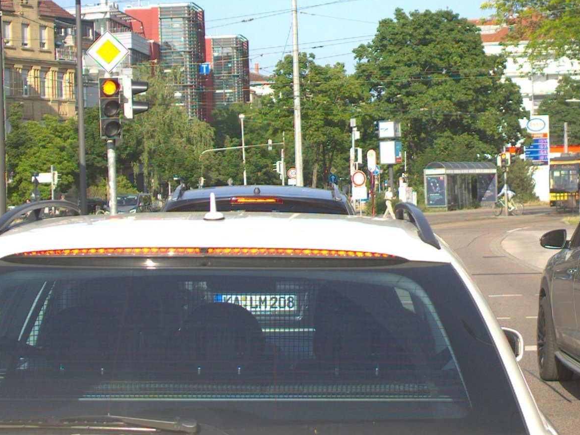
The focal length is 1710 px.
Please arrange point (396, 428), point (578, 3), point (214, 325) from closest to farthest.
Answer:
point (396, 428) < point (214, 325) < point (578, 3)

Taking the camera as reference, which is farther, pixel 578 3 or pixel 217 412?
pixel 578 3

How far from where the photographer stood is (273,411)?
3462 mm

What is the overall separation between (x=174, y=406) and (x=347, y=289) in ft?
1.48

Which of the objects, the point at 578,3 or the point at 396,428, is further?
the point at 578,3

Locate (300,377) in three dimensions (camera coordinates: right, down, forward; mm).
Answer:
(22, 317, 3409)

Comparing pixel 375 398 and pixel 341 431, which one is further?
pixel 375 398

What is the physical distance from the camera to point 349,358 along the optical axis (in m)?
3.66

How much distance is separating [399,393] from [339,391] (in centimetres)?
18

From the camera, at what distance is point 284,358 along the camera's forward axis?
355 centimetres

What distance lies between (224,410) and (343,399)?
245 mm

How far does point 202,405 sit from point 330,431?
0.30 metres

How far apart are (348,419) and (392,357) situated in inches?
9.0

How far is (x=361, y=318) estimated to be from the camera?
3.64m

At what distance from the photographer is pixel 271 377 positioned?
3.40 m

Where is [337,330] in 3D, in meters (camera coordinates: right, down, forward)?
(0.10, 0.24, 3.59)

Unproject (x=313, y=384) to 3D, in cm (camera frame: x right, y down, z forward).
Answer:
(5, 34, 348)

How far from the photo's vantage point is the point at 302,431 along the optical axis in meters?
3.34

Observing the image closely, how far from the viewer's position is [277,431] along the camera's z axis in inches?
129

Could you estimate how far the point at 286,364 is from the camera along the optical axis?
11.5 ft

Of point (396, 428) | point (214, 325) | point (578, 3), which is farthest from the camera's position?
point (578, 3)

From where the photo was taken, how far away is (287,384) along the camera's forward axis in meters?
3.45

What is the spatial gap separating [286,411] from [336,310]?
274 mm
